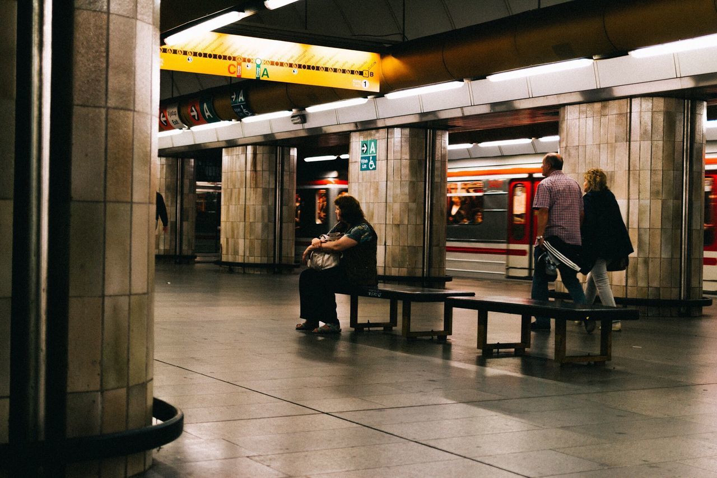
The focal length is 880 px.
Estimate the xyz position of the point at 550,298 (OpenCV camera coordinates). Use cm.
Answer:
(294, 92, 1352)

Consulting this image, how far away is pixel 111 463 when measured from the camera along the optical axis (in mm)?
3689

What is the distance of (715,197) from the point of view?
630 inches

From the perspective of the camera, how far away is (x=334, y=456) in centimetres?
414

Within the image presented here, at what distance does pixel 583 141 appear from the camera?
12.5 metres

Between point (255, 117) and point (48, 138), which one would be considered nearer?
point (48, 138)

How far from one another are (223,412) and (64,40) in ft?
7.85

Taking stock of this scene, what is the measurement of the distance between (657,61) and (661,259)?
8.73 ft

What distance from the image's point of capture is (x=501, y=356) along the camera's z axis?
7.68 metres

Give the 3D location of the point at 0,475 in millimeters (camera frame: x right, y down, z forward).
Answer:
(-1406, 928, 3459)

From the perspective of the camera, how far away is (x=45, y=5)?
3.39m

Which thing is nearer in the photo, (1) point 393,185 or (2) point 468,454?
(2) point 468,454

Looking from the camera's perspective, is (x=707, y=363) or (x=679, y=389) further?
(x=707, y=363)

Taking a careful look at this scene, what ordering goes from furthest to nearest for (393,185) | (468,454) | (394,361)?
1. (393,185)
2. (394,361)
3. (468,454)

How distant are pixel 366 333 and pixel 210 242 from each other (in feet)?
71.4

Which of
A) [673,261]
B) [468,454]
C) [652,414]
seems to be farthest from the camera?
[673,261]

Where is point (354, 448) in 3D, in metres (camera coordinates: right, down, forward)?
(-0.02, 1.02, 4.29)

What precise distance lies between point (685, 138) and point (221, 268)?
13437mm

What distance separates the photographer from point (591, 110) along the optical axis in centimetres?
1238

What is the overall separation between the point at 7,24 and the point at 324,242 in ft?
19.2

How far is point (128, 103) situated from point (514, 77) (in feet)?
32.5

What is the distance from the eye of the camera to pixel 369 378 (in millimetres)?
6328

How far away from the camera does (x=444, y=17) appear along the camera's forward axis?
14523 mm
